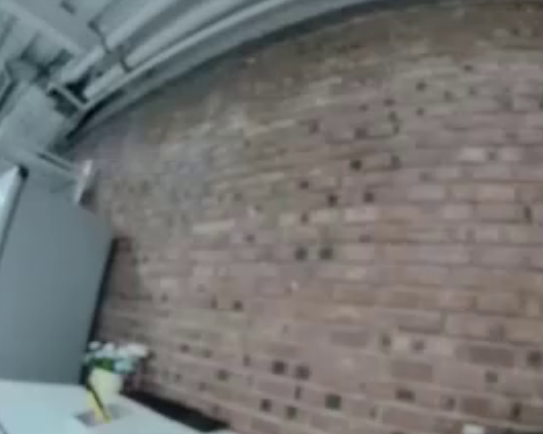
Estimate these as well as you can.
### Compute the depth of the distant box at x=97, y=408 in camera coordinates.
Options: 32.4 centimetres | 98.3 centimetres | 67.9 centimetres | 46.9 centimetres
46.9 centimetres

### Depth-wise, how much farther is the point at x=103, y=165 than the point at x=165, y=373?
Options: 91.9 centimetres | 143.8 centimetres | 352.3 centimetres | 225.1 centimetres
91.9 centimetres

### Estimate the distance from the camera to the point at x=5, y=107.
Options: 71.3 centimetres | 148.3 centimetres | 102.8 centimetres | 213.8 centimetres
213.8 centimetres

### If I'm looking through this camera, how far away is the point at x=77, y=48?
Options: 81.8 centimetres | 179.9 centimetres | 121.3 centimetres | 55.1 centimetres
179.9 centimetres

